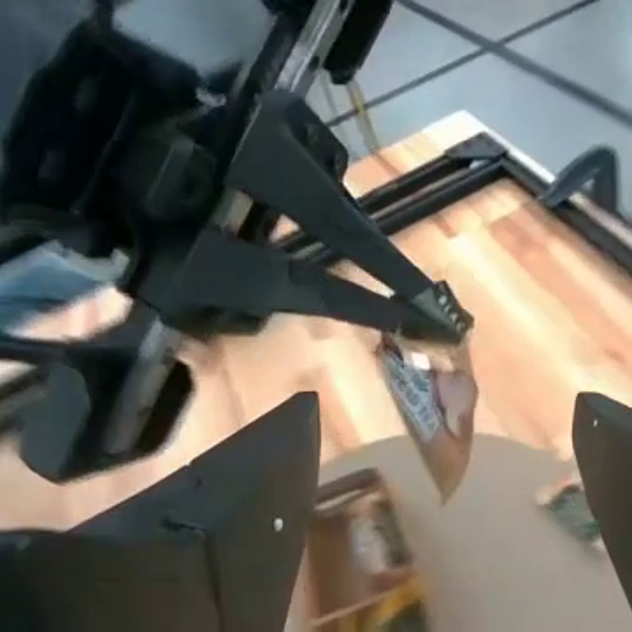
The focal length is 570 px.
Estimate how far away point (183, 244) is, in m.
0.150
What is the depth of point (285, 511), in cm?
8.1
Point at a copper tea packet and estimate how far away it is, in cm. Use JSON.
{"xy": [429, 371], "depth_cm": 17.2}
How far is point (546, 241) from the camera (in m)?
0.599
